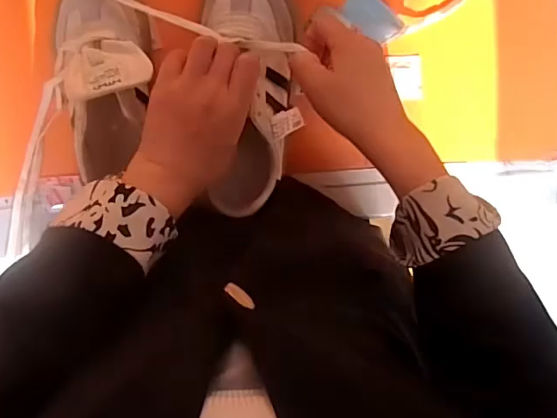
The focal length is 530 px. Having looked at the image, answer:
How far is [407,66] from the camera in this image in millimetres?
540

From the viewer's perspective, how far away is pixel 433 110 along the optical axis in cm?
55.2

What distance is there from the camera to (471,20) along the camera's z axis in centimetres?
53.8

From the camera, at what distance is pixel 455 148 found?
57.2cm

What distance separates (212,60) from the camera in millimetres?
398

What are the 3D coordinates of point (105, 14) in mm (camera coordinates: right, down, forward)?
(-151, -180, 437)

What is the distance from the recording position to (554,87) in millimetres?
558

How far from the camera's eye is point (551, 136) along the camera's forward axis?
57.2 cm

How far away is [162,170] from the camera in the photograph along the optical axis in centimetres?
39.0

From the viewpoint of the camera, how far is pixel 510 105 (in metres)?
0.568
